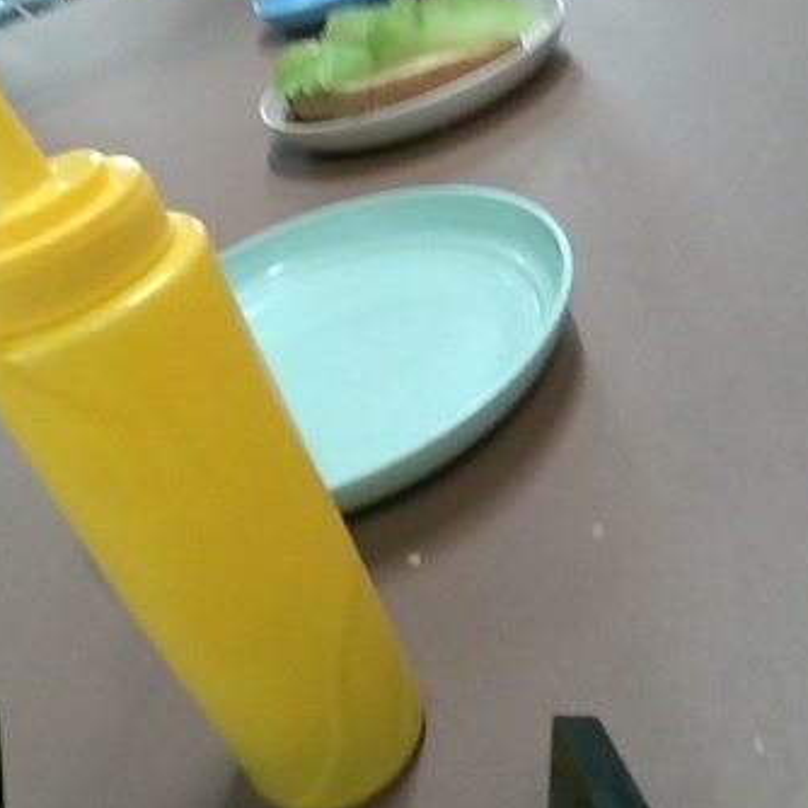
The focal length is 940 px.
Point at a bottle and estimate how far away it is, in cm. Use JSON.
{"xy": [117, 364], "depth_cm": 14.5}
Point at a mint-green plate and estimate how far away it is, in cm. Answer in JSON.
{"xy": [402, 310], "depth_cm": 37.6}
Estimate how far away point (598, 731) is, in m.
0.14
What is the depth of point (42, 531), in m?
0.35
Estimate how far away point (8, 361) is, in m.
0.14
